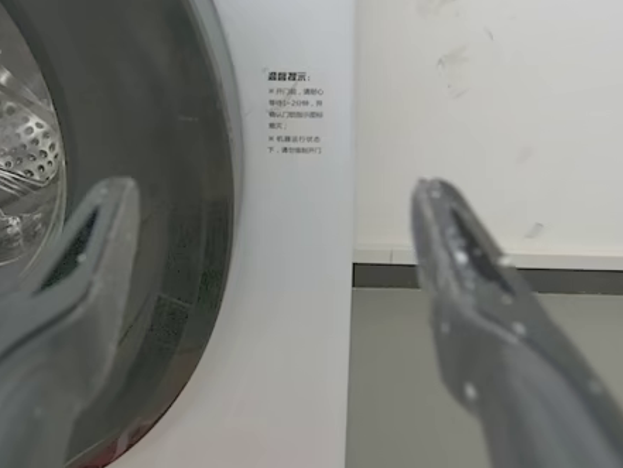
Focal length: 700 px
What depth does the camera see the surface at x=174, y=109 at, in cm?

33.4 cm

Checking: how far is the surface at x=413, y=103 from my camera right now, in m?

1.009 m

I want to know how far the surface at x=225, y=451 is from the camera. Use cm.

51.2 cm

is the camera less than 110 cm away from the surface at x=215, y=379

yes

